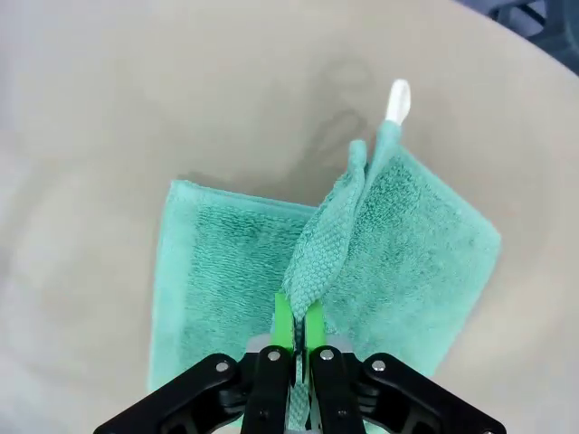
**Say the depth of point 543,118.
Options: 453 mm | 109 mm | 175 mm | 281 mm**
175 mm

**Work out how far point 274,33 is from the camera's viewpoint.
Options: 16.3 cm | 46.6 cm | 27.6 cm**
16.3 cm

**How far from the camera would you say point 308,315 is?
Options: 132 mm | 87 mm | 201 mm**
132 mm

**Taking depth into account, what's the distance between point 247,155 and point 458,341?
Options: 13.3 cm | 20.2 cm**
20.2 cm

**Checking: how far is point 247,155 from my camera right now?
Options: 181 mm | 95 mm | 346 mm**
181 mm

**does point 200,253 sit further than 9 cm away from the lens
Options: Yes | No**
Yes

